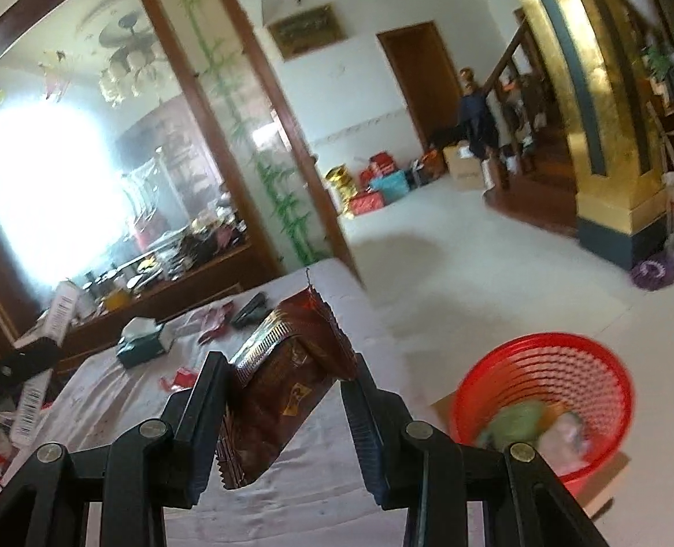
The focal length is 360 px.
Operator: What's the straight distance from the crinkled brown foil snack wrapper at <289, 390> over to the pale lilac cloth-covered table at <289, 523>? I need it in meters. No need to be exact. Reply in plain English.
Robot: Going straight from the crinkled brown foil snack wrapper at <289, 390> to the pale lilac cloth-covered table at <289, 523> covers 0.3 m.
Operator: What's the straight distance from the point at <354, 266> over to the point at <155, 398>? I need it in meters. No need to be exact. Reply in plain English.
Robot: Going straight from the point at <354, 266> to the point at <155, 398> covers 0.9 m.
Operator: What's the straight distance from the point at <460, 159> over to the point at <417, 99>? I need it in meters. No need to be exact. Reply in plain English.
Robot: Going straight from the point at <460, 159> to the point at <417, 99> covers 1.6 m.
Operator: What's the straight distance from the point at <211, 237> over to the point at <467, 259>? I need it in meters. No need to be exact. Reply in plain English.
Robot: Going straight from the point at <211, 237> to the point at <467, 259> covers 1.8 m.
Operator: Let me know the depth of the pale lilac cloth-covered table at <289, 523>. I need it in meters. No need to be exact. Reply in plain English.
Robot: The pale lilac cloth-covered table at <289, 523> is at a depth of 0.3 m.
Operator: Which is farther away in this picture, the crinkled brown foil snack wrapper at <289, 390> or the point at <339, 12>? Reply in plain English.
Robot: Comparing how far the crinkled brown foil snack wrapper at <289, 390> and the point at <339, 12> are from the camera, the farther is the point at <339, 12>.
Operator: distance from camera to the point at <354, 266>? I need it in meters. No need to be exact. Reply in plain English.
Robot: From where the picture was taken, the point at <354, 266> is about 1.3 m away.
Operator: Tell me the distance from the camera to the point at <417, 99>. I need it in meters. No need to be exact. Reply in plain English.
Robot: The depth of the point at <417, 99> is 4.5 m.
